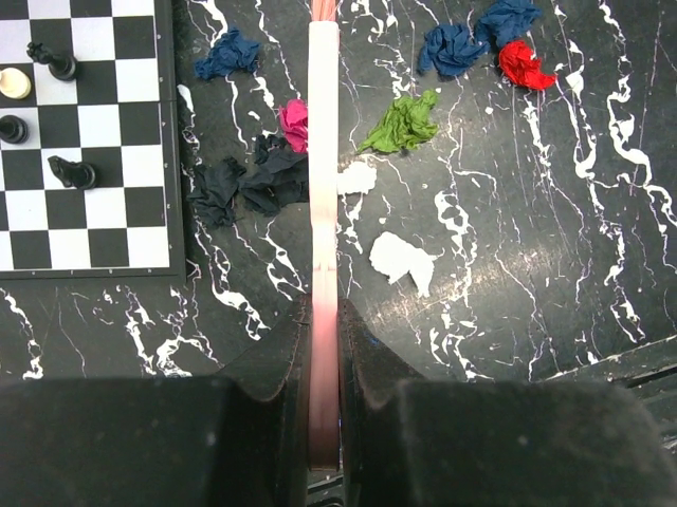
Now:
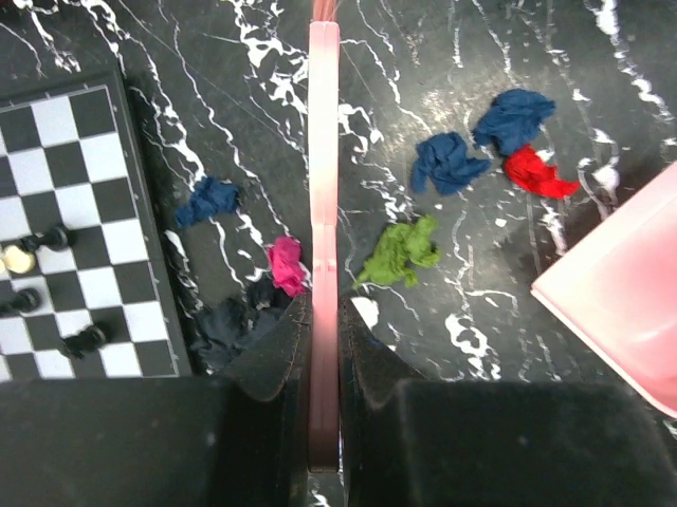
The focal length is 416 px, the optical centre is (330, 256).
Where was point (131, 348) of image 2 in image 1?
[121, 194]
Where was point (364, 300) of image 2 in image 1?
[363, 166]
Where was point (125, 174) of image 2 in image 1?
[151, 14]
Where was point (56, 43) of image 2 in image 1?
out of view
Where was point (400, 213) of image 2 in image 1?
[404, 92]
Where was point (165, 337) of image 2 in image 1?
[161, 184]
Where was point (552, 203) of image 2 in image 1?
[532, 98]
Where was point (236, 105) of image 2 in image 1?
out of view
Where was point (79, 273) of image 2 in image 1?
[80, 108]
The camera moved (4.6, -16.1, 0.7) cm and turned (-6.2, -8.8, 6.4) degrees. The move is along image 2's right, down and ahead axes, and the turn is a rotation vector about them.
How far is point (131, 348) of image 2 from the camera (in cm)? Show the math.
Match in image 1: (121, 194)
Lens distortion: small
Without the rotation = (121, 194) rotated by (6.2, 8.8, -6.4) degrees = (185, 172)
Parallax in y = 172 - 348 = -176 px
Pixels from centre = 172 - 256 = -84 px
Depth = (focal length * move down - pixels from centre * move ahead) / parallax = (416 * (-16.1) - (-84) * 0.7) / (-176) = (-6697.6 - (-58.8)) / (-176) = -6638.8 / (-176) = 37.7 cm
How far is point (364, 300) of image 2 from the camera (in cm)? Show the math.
Match in image 1: (363, 166)
Lens distortion: small
Without the rotation = (363, 166) rotated by (6.2, 8.8, -6.4) degrees = (417, 108)
Parallax in y = 108 - 300 = -192 px
Pixels from centre = 108 - 256 = -148 px
Depth = (focal length * move down - pixels from centre * move ahead) / parallax = (416 * (-16.1) - (-148) * 0.7) / (-192) = (-6697.6 - (-103.6)) / (-192) = -6594 / (-192) = 34.3 cm
